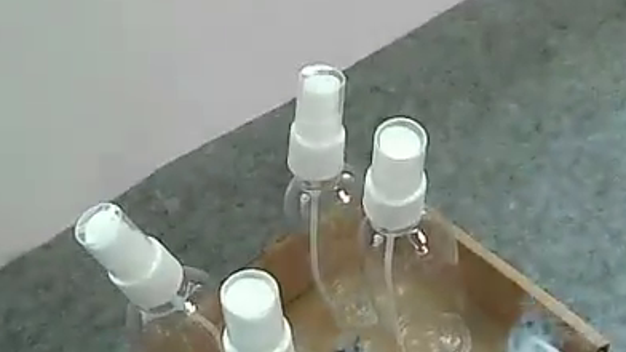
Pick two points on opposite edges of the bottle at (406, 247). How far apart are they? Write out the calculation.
Real size ≈ 3.8 cm
Endpoints: (364, 254), (456, 240)
Size in pixels = √((456 - 364)² + (254 - 240)²) = 93 px
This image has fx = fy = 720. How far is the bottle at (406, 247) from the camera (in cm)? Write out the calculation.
Depth = focal length × real size / size in pixels = 720 × 3.8 / 93 = 29.4 cm
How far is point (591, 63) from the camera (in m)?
0.46
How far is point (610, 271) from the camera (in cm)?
36.5
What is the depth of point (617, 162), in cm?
40.8
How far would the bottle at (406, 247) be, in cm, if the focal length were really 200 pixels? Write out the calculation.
Depth = focal length × real size / size in pixels = 200 × 3.8 / 93 = 8.2 cm
